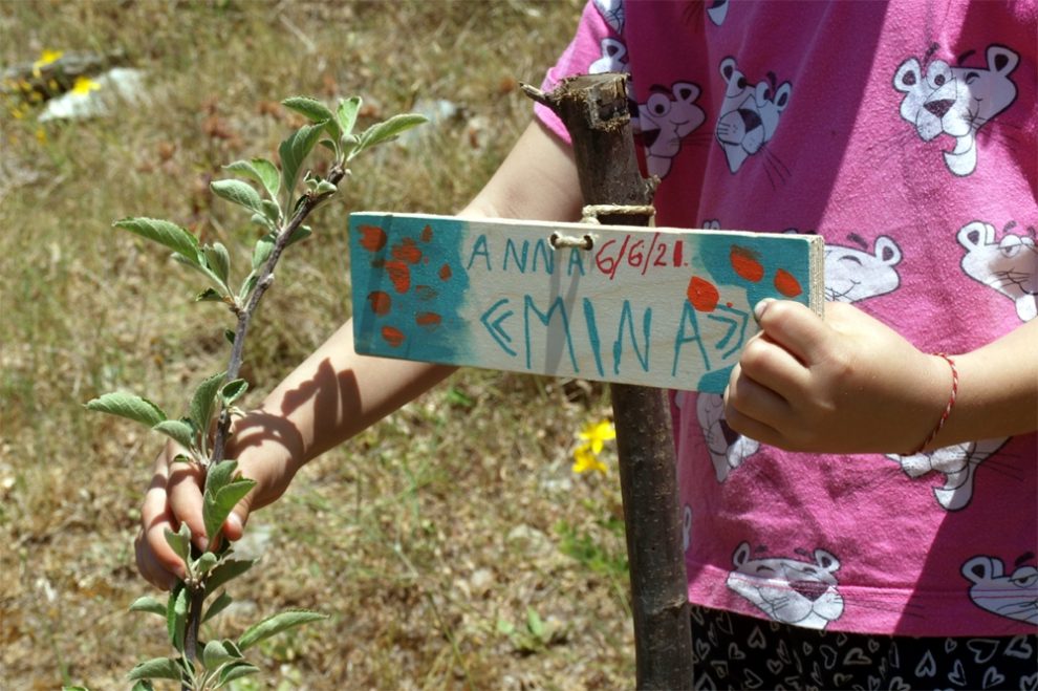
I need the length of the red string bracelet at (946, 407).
Roughly 5.0cm

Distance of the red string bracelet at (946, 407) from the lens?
Roughly 86.2cm

